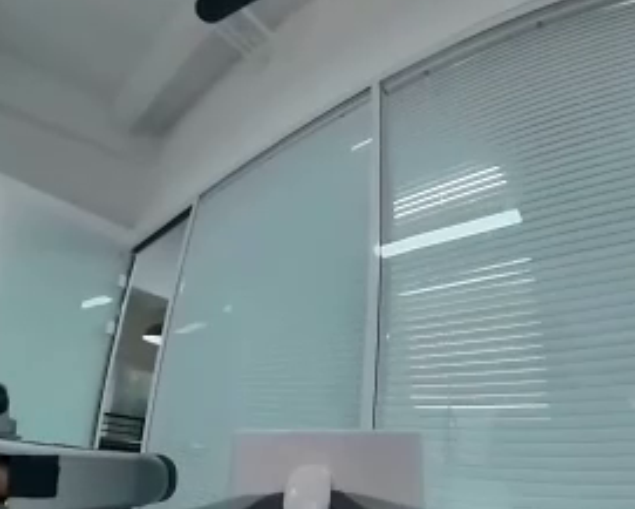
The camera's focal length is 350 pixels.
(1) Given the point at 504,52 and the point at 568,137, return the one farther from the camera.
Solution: the point at 504,52
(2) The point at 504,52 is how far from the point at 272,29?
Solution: 205.0cm
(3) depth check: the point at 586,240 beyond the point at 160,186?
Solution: no
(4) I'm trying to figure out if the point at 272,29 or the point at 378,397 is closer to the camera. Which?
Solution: the point at 378,397
